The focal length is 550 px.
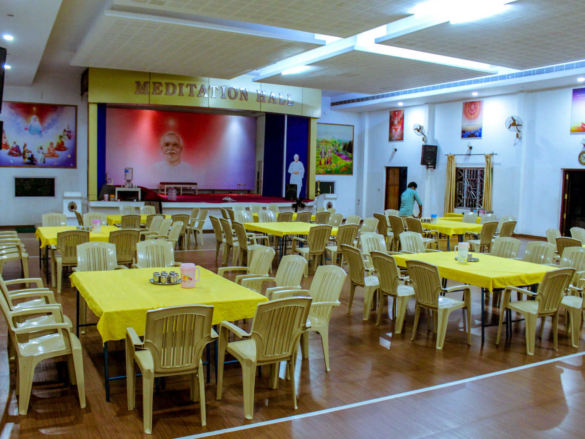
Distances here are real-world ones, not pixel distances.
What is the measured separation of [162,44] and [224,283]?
6963 millimetres

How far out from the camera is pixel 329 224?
1168cm

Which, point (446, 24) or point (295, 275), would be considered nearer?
point (295, 275)

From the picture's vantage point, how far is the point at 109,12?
8637mm

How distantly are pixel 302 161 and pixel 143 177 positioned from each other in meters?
5.47

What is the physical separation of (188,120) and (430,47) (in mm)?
11131

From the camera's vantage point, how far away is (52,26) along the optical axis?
10.0m

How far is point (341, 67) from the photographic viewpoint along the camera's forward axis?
1204 centimetres

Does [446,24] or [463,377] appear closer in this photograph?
[463,377]

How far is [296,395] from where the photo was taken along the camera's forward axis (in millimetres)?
4375

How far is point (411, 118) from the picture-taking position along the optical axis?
19.7m

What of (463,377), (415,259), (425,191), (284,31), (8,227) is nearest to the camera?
(463,377)

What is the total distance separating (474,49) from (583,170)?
6.22 metres

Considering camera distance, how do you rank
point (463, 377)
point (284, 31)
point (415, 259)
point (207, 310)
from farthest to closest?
point (284, 31) → point (415, 259) → point (463, 377) → point (207, 310)

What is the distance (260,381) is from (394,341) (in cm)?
185

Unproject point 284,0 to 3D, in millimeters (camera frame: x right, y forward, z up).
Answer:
(-104, 7589, 3014)

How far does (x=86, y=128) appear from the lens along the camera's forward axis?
16.5 meters

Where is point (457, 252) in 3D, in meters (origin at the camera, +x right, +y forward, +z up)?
(2.04, 6.82, -0.40)

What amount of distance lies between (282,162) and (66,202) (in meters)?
6.76

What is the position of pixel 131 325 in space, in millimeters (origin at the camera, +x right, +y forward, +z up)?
(-1171, 4014, -769)

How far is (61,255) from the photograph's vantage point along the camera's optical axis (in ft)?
25.2

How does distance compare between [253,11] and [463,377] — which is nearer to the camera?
[463,377]

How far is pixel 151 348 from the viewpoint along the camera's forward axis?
3568mm
